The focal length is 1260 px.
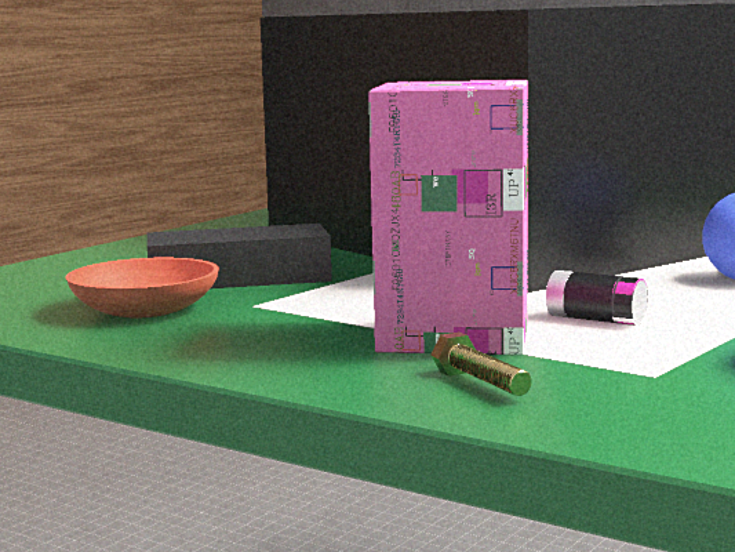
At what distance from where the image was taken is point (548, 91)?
2.491 feet

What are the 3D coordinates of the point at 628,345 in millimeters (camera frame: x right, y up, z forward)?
(134, -36, 650)

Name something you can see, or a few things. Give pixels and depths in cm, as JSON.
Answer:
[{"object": "bolt", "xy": [477, 365], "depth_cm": 58.0}, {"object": "bowl", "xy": [142, 276], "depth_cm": 78.9}, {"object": "block", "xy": [253, 253], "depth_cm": 81.1}]

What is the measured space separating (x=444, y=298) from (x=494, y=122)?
0.092 metres

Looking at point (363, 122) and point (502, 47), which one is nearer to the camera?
point (502, 47)

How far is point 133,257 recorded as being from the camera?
92.4 centimetres

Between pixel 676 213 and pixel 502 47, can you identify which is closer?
pixel 502 47

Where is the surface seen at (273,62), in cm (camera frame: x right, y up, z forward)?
(-7.2, 16.4, 97.0)

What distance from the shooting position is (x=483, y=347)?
638mm

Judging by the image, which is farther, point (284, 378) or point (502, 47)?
point (502, 47)

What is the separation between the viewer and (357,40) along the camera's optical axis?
0.879m

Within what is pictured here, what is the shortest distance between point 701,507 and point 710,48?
1.503ft

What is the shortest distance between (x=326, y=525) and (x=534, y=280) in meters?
2.101

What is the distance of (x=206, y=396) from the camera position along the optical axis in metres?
0.598

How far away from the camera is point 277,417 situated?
57.4 centimetres

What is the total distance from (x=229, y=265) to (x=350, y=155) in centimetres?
14.6

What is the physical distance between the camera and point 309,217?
3.151 ft

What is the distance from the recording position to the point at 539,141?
761 mm
